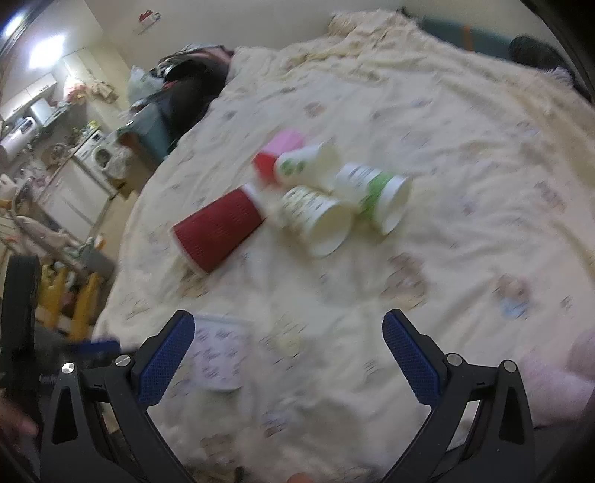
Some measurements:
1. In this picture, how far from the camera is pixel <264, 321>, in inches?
roughly 9.8 inches
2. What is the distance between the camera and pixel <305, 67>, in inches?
roughly 30.5 inches
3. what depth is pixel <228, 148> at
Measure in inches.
roughly 19.8 inches
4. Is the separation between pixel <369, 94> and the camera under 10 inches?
no
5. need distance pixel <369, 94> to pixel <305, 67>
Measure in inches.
roughly 21.6 inches
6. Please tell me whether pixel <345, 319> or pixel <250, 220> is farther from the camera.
pixel <250, 220>
